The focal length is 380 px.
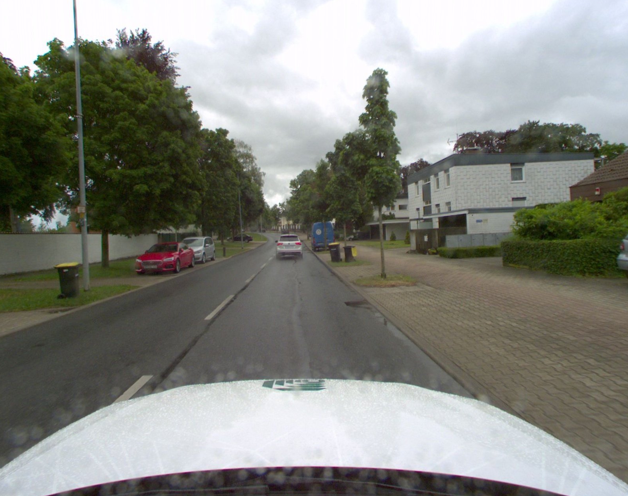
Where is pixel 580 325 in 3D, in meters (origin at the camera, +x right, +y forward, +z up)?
(3.82, 5.83, -1.09)

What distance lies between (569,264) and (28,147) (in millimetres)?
15314

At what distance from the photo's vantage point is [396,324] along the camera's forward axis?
6476 mm

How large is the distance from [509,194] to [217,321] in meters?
30.5

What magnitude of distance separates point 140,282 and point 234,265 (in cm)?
800

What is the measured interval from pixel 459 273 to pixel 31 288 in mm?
14053

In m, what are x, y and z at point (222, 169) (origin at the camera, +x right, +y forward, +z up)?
(-9.89, 40.02, 8.30)

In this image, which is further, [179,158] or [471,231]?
[471,231]

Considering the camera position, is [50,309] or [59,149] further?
[59,149]

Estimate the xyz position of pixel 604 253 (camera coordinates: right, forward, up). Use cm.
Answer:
(747, 1044, -13)

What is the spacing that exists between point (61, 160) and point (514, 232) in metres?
14.5

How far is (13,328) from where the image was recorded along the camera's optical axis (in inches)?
252

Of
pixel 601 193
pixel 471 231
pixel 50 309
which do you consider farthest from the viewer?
pixel 471 231

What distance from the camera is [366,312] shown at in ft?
25.4

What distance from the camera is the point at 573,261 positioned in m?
10.5

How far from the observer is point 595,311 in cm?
670

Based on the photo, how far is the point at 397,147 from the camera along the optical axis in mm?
12178

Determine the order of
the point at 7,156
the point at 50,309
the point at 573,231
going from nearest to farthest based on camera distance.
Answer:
the point at 50,309 < the point at 7,156 < the point at 573,231

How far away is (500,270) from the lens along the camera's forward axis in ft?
42.2

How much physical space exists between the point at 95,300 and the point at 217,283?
4148 mm

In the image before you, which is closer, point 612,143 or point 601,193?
point 601,193

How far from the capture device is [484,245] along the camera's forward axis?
20311 millimetres

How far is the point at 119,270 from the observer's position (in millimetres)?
18481
